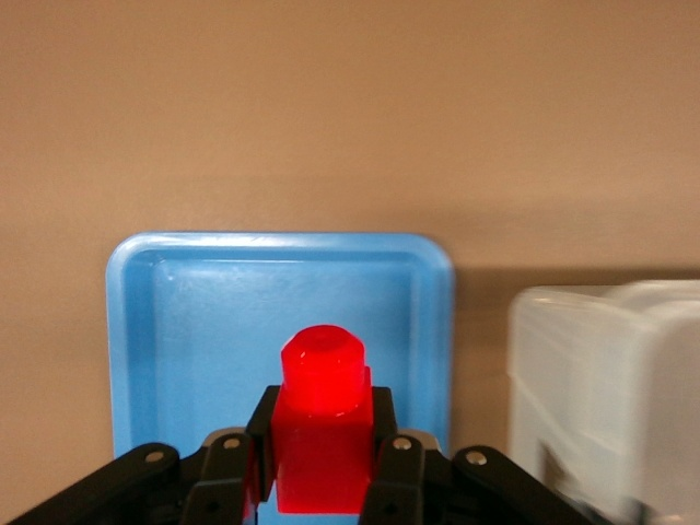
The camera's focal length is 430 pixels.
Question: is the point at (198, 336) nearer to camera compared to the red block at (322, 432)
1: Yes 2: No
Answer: 2

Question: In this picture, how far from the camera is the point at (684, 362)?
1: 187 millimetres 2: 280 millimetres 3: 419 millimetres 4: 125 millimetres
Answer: 1

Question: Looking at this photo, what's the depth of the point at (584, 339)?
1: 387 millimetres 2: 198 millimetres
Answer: 2

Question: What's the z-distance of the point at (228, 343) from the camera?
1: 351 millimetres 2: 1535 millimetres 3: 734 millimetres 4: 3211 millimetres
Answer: 1

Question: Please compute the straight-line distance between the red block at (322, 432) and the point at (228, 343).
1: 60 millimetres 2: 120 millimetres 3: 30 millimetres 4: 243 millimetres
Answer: 4

